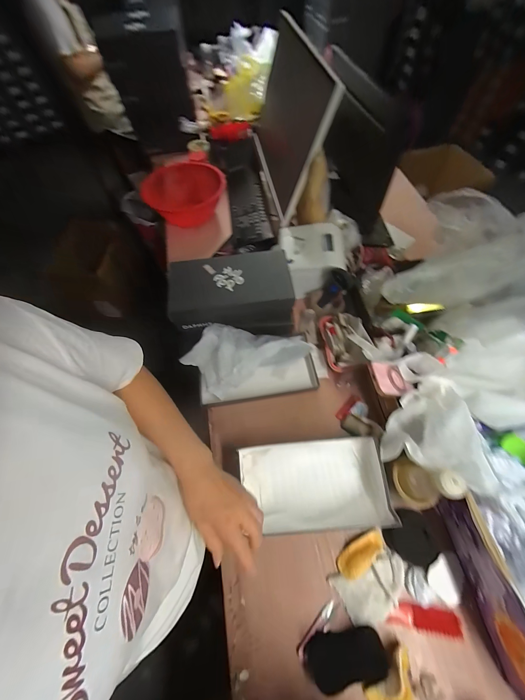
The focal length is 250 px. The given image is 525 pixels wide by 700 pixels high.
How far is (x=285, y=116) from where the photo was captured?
100.3 cm

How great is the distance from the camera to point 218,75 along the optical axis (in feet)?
3.82

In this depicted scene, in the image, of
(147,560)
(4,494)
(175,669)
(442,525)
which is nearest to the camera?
(4,494)

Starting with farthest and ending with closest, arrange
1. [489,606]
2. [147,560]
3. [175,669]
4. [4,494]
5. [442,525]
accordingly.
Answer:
[175,669] > [442,525] > [489,606] > [147,560] > [4,494]

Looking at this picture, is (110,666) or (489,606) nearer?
(110,666)

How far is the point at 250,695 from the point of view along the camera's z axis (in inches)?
16.59

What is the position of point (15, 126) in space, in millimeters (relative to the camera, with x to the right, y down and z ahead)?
(-1713, -1554, 1758)

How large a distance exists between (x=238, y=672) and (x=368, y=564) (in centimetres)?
28.9

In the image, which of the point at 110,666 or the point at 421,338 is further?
the point at 421,338

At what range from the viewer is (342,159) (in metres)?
0.81

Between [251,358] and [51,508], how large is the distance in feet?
1.45

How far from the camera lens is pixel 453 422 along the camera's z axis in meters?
0.43

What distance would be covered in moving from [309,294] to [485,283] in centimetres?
41.9

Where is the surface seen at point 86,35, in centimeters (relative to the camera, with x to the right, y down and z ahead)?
(-74.7, -133.6, 107.6)

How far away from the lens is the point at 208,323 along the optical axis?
2.081 ft

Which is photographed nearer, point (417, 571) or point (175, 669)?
point (417, 571)

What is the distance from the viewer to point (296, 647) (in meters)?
0.45

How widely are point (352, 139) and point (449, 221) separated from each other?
1.221ft

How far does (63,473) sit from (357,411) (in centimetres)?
58.5

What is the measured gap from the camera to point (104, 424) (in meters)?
0.25

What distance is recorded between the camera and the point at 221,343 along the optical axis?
61.5cm

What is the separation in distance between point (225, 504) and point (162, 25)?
177.9cm

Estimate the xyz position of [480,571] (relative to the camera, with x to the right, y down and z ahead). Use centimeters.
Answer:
(36.5, 37.0, 42.4)
